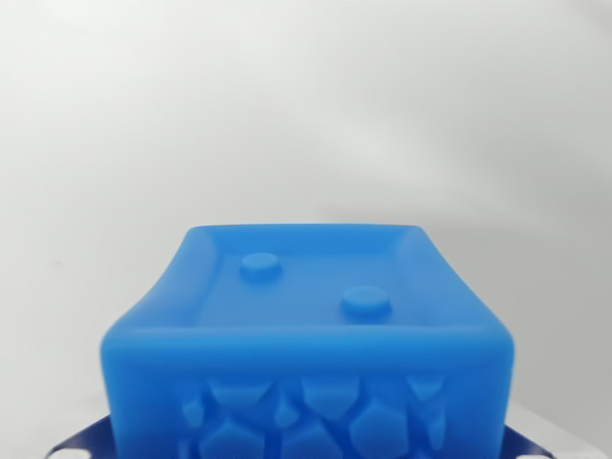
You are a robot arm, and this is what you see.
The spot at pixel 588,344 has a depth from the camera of 184 mm.
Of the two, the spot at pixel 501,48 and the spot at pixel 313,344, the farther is the spot at pixel 501,48.
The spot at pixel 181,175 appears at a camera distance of 165 mm.
